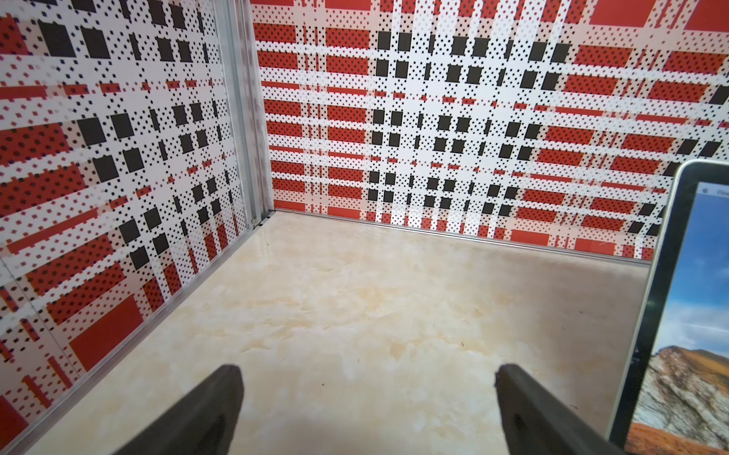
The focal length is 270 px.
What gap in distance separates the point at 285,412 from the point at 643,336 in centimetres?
26.1

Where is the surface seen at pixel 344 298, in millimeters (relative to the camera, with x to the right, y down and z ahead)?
(-25, 80, 327)

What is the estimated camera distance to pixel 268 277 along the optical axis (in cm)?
35.1

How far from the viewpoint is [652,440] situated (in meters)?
0.184

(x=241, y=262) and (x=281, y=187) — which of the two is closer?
(x=241, y=262)

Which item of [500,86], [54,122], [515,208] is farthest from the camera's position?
[515,208]

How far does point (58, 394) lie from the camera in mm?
251

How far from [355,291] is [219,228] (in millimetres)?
271

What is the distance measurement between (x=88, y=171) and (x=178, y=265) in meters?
0.159

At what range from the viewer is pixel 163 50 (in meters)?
0.310

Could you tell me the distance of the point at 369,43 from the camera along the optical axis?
0.399 meters

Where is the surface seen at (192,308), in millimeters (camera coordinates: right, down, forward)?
(-190, 84, 298)

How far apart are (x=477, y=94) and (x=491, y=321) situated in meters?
0.307

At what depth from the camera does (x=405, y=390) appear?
0.236m

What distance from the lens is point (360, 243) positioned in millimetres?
435

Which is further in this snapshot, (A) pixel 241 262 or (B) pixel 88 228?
(A) pixel 241 262

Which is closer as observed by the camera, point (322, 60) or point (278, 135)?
point (322, 60)

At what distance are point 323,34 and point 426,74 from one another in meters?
0.165

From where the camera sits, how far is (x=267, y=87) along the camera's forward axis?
453 mm

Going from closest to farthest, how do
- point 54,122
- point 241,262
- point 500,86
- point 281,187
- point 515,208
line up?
point 54,122, point 241,262, point 500,86, point 515,208, point 281,187

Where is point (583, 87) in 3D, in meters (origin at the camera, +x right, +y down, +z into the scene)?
(0.314, -0.188, 0.386)

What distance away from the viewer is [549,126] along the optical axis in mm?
416

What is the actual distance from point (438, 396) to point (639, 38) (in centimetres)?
48.6
